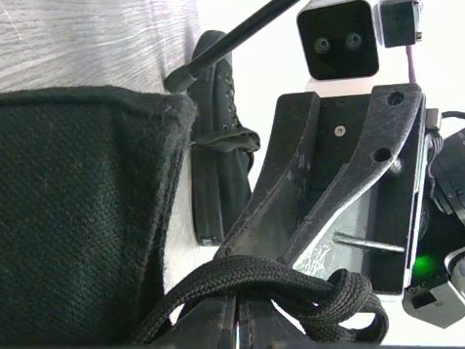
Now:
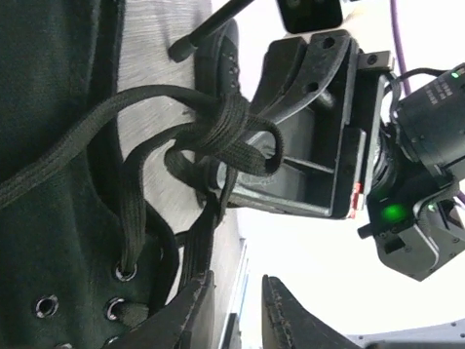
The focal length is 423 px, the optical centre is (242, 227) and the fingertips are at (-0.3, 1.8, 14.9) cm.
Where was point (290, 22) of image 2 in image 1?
[316, 67]
